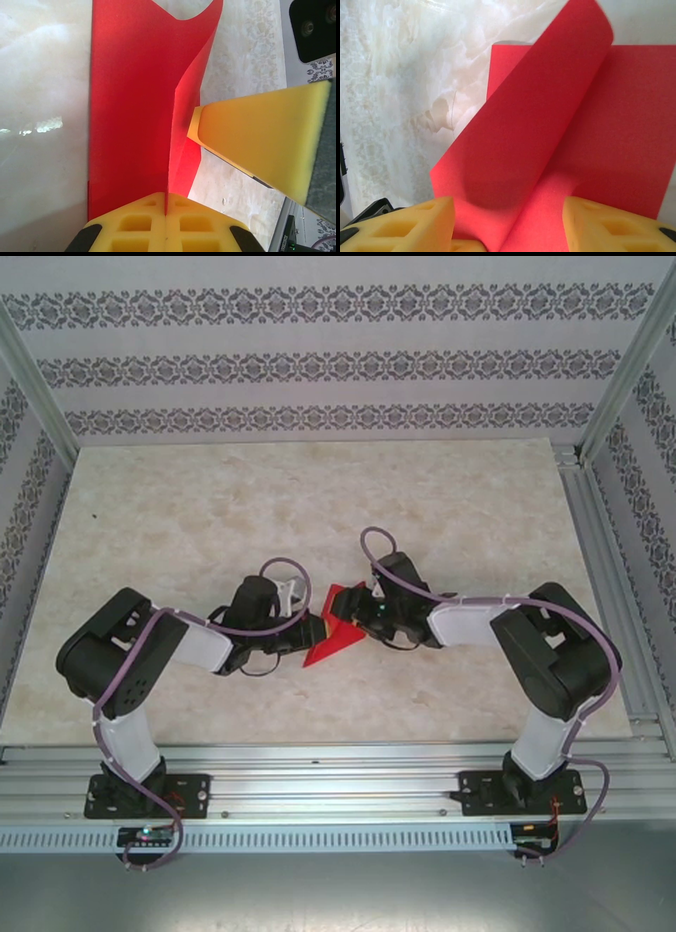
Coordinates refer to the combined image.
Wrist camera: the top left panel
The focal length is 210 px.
image from the wrist: is it up or down to get on the paper near <131, 104>
up
lateral offset of the paper near <131, 104> from the gripper fingers (inches)? Count right as positive.
-0.7
remaining fingertip advance to the paper near <131, 104> (inches)?
1.1
